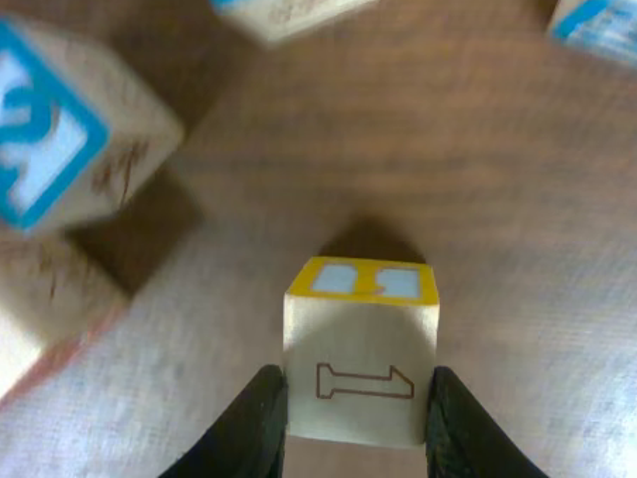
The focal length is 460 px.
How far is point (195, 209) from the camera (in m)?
0.119
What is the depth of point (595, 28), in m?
0.091
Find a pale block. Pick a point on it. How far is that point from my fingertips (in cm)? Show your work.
Where the fingertips would meet: at (352, 390), depth ≈ 9.5 cm
Pale block: at (362, 302), depth ≈ 8.6 cm
Forward = object depth − fingertip depth = 8.6 − 9.5 = -0.9 cm
Right of the fingertips ≈ 0.2 cm
Down from the fingertips ≈ -2.0 cm
Straight-line distance = √(forward² + right² + down²) = √((-0.9)² + 0.2² + (-2.0)²) = 2.2 cm
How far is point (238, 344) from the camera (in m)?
0.125
